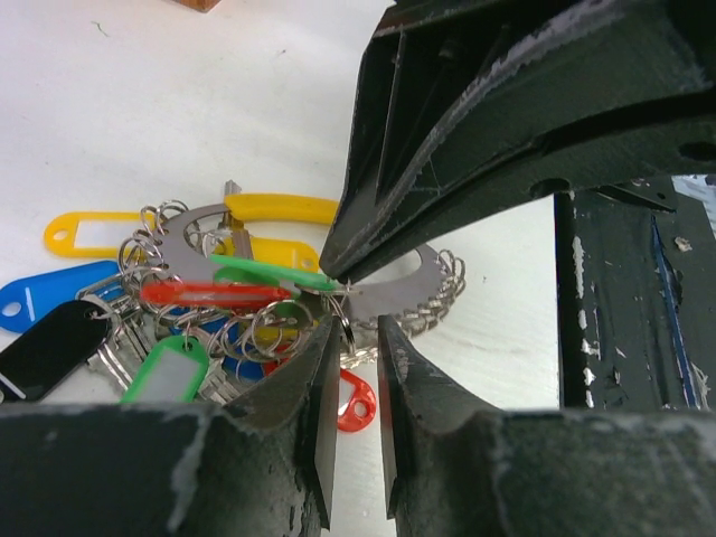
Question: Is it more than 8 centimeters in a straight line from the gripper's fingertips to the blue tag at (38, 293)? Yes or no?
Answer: Yes

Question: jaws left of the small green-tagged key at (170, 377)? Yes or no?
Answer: No

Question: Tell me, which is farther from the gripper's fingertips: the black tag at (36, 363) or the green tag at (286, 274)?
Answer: The black tag

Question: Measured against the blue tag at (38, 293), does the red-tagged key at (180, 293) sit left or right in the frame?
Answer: Right

